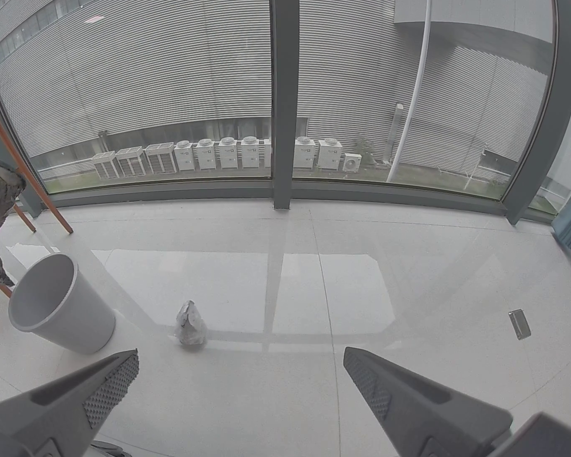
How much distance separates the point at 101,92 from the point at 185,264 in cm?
80.7

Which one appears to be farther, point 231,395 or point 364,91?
point 364,91

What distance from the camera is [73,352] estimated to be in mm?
360

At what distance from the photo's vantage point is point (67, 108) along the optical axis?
22.93 inches

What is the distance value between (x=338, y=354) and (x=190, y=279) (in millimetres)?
468

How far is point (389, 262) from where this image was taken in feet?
2.296

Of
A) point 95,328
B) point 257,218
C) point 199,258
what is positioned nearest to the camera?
point 95,328

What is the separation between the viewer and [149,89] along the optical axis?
0.647 m

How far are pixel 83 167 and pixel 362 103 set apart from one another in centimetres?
131.7

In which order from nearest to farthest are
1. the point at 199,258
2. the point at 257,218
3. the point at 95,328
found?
the point at 95,328 < the point at 199,258 < the point at 257,218

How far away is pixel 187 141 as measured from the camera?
2.662ft

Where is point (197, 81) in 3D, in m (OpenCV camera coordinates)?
(-0.297, -0.552, 0.670)

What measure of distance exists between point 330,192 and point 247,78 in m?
0.545

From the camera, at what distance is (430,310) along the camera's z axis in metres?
0.583

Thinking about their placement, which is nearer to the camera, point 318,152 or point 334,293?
point 334,293

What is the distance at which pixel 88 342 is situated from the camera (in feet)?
1.156

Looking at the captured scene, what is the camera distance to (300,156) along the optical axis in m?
0.892

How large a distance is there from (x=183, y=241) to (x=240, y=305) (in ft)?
1.047

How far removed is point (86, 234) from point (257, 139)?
0.842m

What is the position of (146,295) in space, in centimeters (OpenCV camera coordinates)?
(-41.3, 20.0, 53.4)

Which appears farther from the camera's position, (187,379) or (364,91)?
(364,91)

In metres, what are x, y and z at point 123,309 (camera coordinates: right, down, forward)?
(-0.472, 0.238, 0.492)

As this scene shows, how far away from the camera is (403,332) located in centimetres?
53.2
